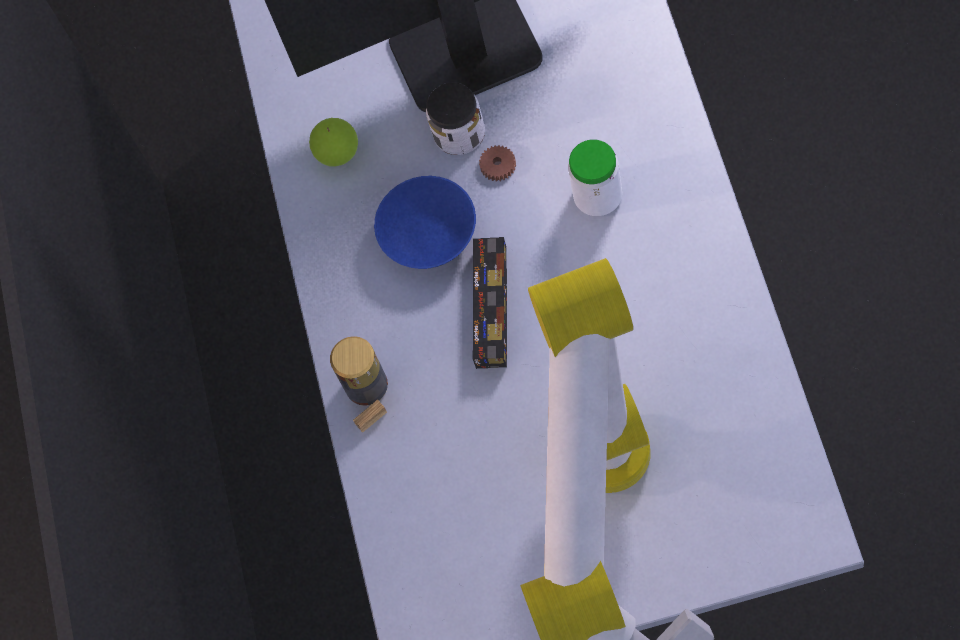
Tell me which of the gear at (495, 157) and pixel (558, 403) sits nearer to the lens.

Pixel (558, 403)

Depth to the block at (370, 416), please. Measure in metres.

2.81 m

Find the depth of the jar at (595, 177). Measure in metres.

2.80 m

For the log: distance between pixel (500, 175) and the jar at (595, 177)? Measure in metres.

0.20 m

